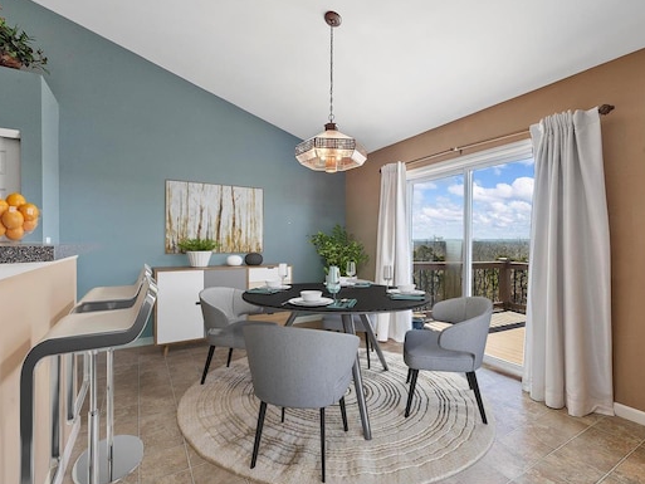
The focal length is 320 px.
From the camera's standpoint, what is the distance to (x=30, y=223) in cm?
130

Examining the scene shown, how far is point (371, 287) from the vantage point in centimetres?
287

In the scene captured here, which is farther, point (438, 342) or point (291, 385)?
point (438, 342)

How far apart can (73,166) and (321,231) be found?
3.05 m

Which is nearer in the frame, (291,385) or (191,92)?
(291,385)

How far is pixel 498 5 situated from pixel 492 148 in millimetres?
1266

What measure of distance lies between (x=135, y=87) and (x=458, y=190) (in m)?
3.83

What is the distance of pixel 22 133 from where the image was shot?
2778 millimetres

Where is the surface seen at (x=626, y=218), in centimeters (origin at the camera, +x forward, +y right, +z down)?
(214, 212, -17)

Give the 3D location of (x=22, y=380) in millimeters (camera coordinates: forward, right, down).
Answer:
(1005, -894, 413)

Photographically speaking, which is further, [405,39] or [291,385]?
[405,39]

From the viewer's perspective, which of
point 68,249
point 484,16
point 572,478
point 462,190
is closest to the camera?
point 68,249

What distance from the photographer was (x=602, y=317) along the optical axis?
2172 mm

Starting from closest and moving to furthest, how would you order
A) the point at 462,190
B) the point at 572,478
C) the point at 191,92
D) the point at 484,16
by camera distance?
the point at 572,478 → the point at 484,16 → the point at 462,190 → the point at 191,92

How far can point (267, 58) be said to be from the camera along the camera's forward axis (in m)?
3.16

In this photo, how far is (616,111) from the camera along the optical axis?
218cm

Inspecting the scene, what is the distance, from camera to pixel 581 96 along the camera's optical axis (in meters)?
2.36

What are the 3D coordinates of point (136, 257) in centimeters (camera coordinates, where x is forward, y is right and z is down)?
(378, -211, 17)

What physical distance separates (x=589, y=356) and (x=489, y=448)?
112cm

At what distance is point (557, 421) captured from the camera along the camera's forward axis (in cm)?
212

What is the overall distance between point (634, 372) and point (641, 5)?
2297 millimetres

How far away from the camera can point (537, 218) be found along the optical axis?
99.4 inches

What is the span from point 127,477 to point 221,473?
471 mm
